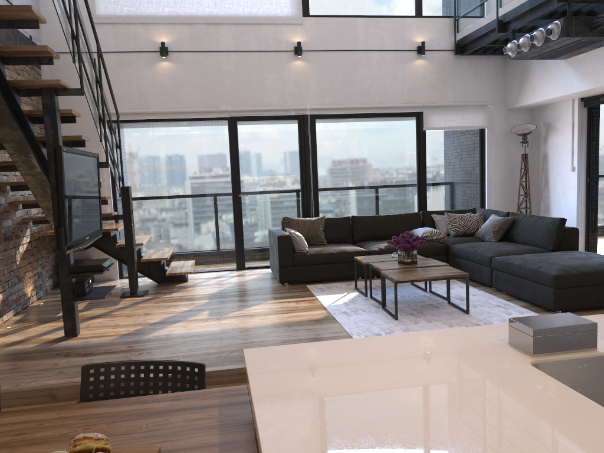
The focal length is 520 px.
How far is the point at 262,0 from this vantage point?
6.74 meters

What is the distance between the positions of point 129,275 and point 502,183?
5.27 meters

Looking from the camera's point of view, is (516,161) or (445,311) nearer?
(445,311)

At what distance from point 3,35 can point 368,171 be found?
4.58 m

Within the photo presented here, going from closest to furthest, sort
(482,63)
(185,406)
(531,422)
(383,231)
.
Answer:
(531,422) → (185,406) → (383,231) → (482,63)

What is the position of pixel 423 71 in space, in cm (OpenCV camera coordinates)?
(167, -224, 721)

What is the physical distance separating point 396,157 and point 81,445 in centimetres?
661

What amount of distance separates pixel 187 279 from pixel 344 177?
2543 mm

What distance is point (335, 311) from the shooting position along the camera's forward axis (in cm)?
473

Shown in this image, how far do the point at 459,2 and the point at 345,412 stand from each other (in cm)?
718

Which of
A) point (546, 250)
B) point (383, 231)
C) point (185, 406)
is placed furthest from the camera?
point (383, 231)

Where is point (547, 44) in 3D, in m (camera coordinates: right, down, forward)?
(2.53, -1.96, 5.39)

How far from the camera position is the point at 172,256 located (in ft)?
22.8

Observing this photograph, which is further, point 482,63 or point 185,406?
point 482,63

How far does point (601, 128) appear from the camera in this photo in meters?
39.6

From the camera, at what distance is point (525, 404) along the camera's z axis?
1.16m

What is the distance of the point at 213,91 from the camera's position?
6.77 m

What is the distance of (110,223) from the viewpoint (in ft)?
21.7

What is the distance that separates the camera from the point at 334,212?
729 cm

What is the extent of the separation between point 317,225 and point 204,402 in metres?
4.97

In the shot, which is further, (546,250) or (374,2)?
(374,2)

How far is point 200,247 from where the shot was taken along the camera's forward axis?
7009 mm

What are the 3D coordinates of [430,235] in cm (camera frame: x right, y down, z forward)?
(157, 1, 636)
